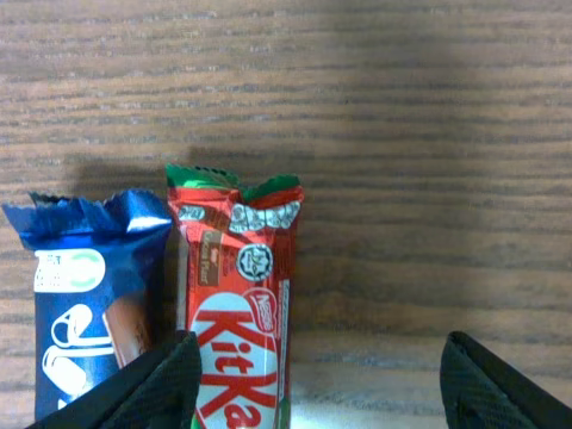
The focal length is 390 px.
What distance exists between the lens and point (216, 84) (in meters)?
0.125

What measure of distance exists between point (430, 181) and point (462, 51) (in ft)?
0.143

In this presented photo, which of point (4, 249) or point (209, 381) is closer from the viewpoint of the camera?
point (209, 381)

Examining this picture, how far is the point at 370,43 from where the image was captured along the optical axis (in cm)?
12.2

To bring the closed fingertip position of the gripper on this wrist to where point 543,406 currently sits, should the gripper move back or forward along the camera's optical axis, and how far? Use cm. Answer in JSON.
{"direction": "back", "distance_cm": 3.8}

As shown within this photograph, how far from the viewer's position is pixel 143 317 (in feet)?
0.345

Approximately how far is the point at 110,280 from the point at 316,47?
0.092 m

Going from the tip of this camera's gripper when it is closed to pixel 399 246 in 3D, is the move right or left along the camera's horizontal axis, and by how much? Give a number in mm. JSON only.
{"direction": "right", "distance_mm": 28}

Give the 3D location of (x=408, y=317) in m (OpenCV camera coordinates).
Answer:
(0.037, 0.032, 0.116)

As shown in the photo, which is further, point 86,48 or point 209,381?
point 86,48

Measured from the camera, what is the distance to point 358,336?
116 mm

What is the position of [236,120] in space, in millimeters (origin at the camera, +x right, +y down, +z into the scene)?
(-15, -29, 124)

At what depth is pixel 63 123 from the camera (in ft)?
0.420

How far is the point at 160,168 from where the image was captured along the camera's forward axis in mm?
124

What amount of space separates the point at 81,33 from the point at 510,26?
0.139 m

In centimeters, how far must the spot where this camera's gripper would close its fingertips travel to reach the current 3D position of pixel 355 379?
3.0

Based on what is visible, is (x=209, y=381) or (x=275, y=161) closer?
(x=209, y=381)

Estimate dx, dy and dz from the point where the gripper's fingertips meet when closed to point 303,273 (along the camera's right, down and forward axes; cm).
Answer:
(-0.1, -1.6, 2.4)

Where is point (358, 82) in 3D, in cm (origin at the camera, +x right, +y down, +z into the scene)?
(2.3, -4.2, 12.2)

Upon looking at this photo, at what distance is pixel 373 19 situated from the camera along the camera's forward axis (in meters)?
0.123

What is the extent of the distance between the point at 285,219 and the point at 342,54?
5.9 centimetres

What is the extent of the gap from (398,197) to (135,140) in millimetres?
85

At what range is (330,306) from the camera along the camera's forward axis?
0.118 m

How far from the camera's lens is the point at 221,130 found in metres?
0.124
